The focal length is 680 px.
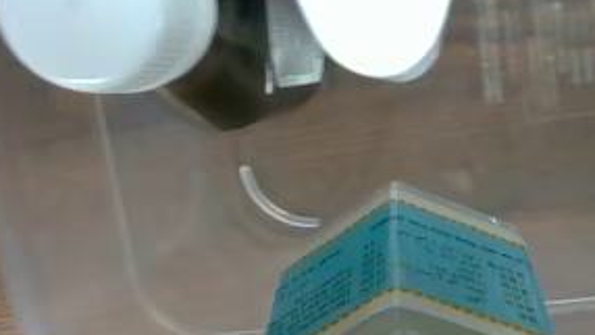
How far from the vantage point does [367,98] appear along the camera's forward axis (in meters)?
0.22

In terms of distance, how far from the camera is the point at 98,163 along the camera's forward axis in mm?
242

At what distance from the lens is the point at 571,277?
0.21 meters

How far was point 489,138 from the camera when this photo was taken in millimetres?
214

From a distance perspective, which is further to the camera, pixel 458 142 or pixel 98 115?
pixel 98 115

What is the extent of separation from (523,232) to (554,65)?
56 millimetres

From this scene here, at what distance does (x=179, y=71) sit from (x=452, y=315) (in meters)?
0.07

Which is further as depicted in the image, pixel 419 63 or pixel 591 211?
pixel 591 211

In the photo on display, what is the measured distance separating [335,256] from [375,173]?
12.7cm

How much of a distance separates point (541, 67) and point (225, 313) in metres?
0.14

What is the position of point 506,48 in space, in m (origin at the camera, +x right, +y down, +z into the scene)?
(0.067, -0.038, 0.209)

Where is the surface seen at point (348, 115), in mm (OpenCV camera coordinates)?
(17, -17, 223)

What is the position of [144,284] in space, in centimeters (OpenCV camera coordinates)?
(-5.1, 4.0, 24.5)

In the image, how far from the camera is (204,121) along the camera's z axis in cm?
17.5

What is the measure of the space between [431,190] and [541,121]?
0.04 meters

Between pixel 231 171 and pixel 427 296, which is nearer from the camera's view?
pixel 427 296

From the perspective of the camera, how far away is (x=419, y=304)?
0.08 meters

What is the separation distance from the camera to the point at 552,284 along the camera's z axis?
21.7 cm

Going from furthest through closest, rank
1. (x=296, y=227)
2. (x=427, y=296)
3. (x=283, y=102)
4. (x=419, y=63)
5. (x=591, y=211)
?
1. (x=296, y=227)
2. (x=591, y=211)
3. (x=283, y=102)
4. (x=419, y=63)
5. (x=427, y=296)

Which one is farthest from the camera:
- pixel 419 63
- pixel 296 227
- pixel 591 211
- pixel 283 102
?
pixel 296 227

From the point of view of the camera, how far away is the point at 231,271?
23.9cm

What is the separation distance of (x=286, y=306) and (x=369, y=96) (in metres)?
0.13

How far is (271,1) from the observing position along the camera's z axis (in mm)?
155
